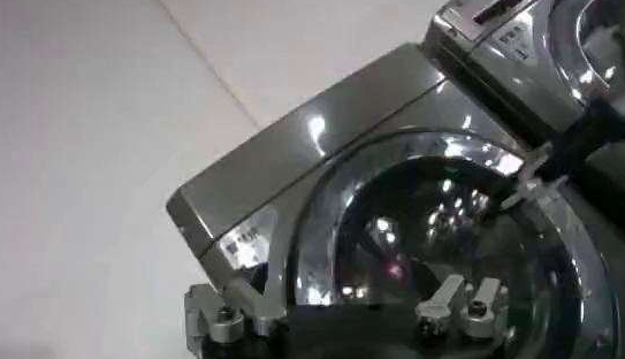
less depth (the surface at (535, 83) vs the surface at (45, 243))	the surface at (535, 83)
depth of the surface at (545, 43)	885 millimeters
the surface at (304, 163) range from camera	755 millimeters
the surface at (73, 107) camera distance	1850 millimeters
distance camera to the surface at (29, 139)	1778 millimeters
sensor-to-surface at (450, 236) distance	720 millimeters
